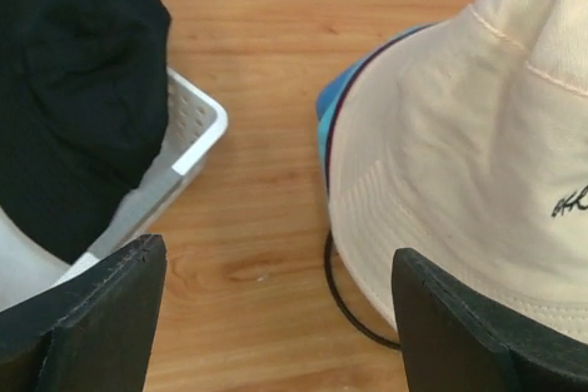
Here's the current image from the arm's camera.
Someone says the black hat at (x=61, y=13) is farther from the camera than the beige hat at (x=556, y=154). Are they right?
yes
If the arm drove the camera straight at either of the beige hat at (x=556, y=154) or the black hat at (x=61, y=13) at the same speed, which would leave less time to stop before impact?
the beige hat
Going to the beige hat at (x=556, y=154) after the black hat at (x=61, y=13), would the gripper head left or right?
right
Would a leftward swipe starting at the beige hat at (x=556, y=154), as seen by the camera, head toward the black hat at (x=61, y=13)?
yes
